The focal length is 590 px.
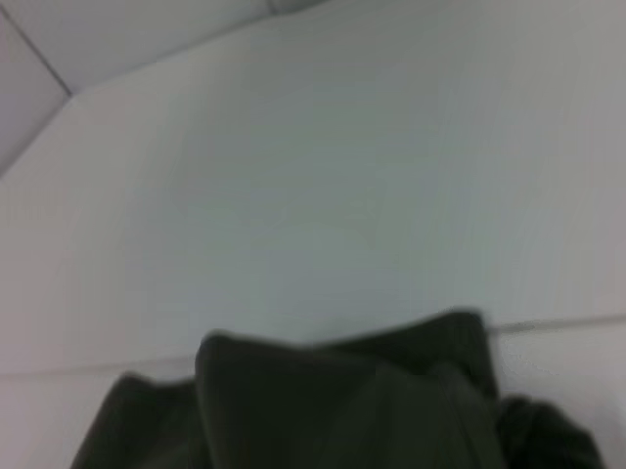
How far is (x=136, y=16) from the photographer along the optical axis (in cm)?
89.4

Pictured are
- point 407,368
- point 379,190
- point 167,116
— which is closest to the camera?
point 407,368

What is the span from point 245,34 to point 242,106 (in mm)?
235

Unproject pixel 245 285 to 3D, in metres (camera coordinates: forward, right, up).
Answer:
(0.429, -0.053, -0.036)

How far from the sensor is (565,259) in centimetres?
32.5

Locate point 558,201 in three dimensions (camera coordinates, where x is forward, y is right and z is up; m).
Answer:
(0.358, 0.144, 0.021)

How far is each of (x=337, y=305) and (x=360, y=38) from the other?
16.01 inches

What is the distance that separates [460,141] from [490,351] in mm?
195

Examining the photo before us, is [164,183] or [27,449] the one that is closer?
[27,449]

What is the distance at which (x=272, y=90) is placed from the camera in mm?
673

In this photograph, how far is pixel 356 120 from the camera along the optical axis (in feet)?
1.77

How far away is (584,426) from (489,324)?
0.236ft

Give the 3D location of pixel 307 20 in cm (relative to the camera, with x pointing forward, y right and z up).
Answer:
(79.9, -1.5, 29.1)

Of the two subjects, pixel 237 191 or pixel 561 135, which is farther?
pixel 237 191

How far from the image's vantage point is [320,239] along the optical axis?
1.415ft

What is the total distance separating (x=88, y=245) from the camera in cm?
58.4

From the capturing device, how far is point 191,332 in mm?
416

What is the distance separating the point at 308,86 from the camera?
63.9cm

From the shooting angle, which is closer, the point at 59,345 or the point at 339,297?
the point at 339,297

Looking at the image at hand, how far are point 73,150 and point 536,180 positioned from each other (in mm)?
640

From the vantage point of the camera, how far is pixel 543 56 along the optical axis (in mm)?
483

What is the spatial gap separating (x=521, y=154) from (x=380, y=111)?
160 mm

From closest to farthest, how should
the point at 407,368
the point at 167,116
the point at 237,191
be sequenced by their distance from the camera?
the point at 407,368
the point at 237,191
the point at 167,116
